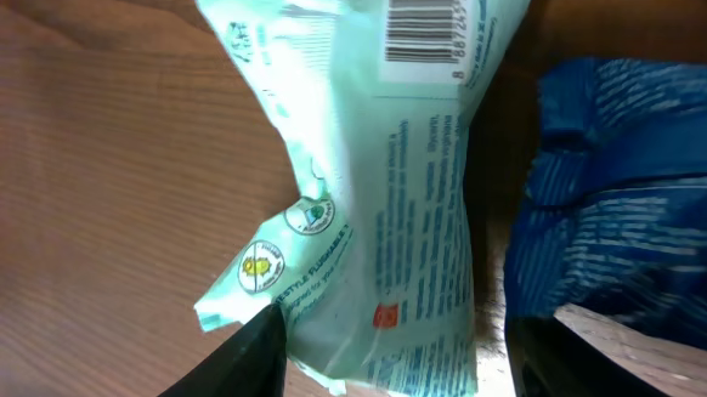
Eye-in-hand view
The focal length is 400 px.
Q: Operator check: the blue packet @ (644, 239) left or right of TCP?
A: right
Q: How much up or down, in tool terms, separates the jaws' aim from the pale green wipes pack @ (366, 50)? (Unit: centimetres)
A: 6.4 cm up
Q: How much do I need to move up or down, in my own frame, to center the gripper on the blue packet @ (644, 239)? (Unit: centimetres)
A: 3.3 cm up
